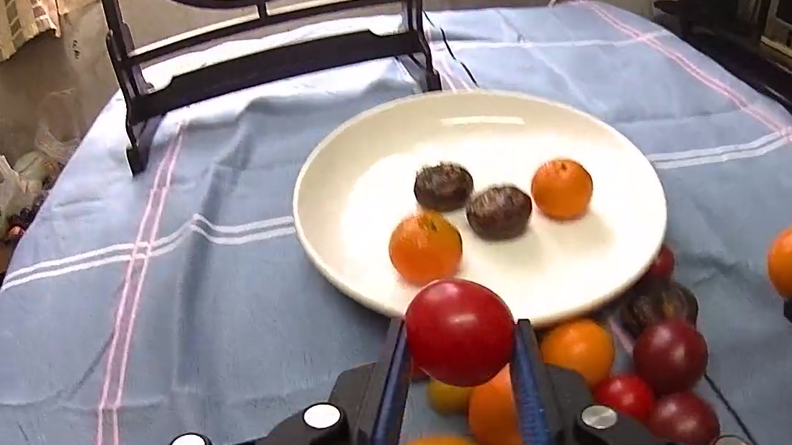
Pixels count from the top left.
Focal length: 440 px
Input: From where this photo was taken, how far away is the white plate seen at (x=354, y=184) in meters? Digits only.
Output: 0.329
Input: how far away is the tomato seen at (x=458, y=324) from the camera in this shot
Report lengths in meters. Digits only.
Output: 0.106
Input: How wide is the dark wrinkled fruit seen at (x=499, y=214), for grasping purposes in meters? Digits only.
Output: 0.042
